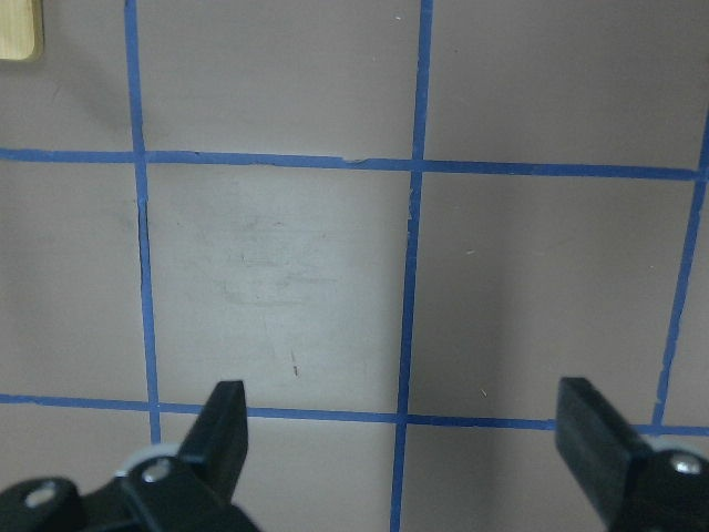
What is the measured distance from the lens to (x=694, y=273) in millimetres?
454

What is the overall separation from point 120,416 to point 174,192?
229mm

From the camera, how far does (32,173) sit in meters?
0.454

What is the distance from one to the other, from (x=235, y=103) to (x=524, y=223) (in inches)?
10.49

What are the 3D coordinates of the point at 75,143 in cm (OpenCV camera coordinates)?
(-24.8, -10.4, 44.7)

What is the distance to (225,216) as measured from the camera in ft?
1.499

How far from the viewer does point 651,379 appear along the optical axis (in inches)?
18.81

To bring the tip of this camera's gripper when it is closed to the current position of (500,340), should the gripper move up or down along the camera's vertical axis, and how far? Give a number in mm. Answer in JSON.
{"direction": "down", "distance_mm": 31}

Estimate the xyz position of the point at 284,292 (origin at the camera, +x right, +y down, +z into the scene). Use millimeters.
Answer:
(-72, 25, 471)

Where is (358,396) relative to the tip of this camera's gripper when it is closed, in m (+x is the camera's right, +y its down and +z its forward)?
(-0.016, 0.086, 0.332)

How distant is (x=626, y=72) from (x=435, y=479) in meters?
0.403

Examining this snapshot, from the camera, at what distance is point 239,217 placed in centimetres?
45.7

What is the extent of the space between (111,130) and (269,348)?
0.236m

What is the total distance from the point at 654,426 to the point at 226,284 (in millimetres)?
421

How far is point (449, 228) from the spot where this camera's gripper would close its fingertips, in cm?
30.8

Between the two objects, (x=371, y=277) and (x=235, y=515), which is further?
(x=371, y=277)

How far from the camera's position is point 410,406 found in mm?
492

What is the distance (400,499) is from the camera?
51.5 centimetres

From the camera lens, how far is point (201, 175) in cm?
45.0

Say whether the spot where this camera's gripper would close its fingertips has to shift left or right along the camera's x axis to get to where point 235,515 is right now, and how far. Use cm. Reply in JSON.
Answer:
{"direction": "left", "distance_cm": 3.1}

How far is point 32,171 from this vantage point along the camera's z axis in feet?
1.487

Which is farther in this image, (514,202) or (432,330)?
(432,330)

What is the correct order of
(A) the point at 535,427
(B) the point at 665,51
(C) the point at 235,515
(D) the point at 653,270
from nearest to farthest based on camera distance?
(C) the point at 235,515 → (B) the point at 665,51 → (D) the point at 653,270 → (A) the point at 535,427

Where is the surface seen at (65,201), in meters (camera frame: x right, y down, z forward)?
(-0.264, -0.056, 0.458)

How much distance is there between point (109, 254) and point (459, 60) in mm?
348

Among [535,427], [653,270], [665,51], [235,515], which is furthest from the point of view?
[535,427]

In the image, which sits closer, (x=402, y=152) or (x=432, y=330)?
(x=402, y=152)
